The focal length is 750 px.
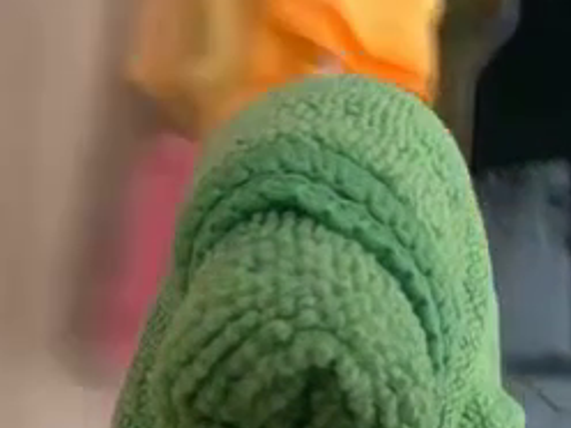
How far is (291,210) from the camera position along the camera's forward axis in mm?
92

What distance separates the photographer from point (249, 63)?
0.286m

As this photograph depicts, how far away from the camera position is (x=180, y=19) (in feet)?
0.965

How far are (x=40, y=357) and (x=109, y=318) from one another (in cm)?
3.7

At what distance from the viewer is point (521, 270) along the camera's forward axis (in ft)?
8.989

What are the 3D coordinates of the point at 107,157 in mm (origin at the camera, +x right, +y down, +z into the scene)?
(-77, -24, 323)

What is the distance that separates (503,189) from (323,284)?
2.805 m

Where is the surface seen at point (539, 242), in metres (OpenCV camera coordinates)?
(0.919, 0.109, 2.732)

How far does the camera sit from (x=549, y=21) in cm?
203.6

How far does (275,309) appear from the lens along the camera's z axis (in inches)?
3.23

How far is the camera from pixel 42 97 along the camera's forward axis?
0.982ft

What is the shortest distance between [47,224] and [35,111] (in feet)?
0.146

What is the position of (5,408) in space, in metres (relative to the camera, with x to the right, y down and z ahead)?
(-0.105, 0.073, 0.271)

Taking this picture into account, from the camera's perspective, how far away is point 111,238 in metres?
0.319

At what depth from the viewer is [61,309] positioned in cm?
29.5
